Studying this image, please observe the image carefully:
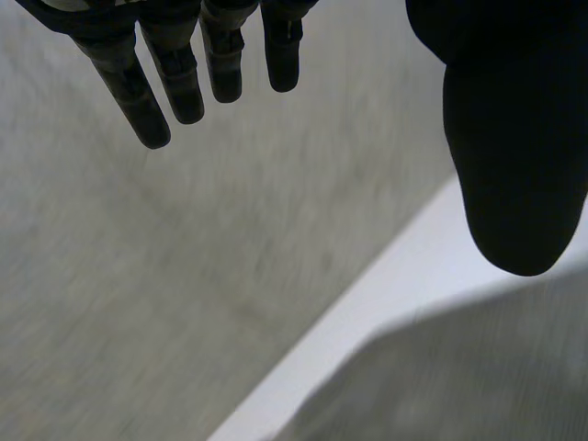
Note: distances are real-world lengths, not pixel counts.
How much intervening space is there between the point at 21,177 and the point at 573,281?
2.276 ft

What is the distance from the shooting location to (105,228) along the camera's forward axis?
0.553 metres

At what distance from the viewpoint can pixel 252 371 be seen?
603mm

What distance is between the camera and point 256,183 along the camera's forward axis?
26.45 inches

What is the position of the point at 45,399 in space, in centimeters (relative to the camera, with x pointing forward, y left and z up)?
(48.3, 33.7, -23.8)

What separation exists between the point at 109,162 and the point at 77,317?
0.241 metres

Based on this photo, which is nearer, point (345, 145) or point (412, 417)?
point (412, 417)

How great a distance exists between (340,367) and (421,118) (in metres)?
0.661

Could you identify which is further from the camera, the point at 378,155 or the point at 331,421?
the point at 378,155

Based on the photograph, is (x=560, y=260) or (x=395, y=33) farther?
(x=395, y=33)

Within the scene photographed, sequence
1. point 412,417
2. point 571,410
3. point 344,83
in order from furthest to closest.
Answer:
point 344,83
point 412,417
point 571,410

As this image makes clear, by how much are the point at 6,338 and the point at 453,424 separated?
21.55 inches

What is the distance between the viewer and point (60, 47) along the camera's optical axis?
571 mm

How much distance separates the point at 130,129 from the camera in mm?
596

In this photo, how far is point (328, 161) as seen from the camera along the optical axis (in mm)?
748

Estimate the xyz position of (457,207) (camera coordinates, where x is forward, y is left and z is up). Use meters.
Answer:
(0.700, -0.316, 0.032)

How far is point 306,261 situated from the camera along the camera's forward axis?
68.4cm

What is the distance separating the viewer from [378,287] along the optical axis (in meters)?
0.623

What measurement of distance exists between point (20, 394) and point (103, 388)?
0.097 m

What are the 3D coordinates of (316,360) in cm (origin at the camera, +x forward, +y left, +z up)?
(53.9, -3.2, -20.6)

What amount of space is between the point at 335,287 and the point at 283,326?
5.12 inches

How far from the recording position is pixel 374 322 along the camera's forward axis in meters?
0.519

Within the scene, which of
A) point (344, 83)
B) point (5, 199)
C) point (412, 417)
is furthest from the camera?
point (344, 83)
